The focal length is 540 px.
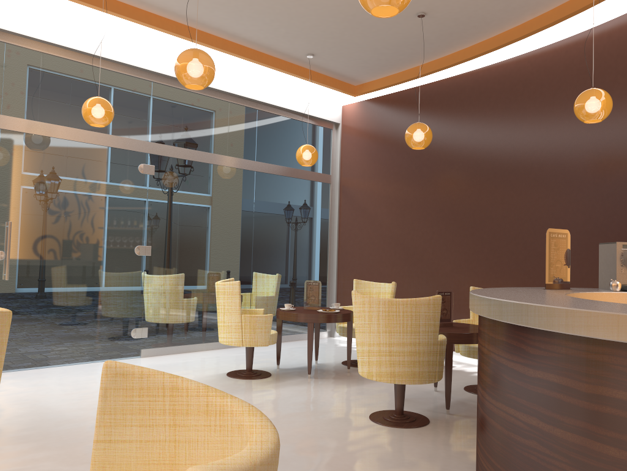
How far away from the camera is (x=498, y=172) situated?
6.76m

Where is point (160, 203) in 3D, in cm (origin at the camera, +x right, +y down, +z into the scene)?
(-191, -40, 681)

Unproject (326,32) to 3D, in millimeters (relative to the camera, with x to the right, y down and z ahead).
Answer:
(160, -2453, 6583)

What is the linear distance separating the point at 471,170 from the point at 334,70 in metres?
2.48

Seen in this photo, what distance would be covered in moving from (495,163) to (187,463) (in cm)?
640

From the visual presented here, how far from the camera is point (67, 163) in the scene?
19.8ft

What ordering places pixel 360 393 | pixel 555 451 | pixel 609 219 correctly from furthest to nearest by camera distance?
pixel 609 219, pixel 360 393, pixel 555 451

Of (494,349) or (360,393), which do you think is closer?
(494,349)

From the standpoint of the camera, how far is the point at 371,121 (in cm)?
848

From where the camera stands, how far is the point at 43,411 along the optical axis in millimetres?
4277

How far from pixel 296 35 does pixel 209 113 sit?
1.56m

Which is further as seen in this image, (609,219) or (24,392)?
(609,219)

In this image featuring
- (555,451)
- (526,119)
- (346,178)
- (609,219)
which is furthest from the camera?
(346,178)

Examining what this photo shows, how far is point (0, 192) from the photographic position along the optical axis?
18.3 feet

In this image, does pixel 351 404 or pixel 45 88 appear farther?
pixel 45 88

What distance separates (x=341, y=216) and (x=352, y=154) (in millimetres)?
1001

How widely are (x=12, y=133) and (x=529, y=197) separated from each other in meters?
5.75

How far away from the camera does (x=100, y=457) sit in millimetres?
1148

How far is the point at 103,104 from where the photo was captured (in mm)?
5233

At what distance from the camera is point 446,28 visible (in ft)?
20.9

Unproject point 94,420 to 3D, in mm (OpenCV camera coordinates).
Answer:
(-1645, 1387, 4080)

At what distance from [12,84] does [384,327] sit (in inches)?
181

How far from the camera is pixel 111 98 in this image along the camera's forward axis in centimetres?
638
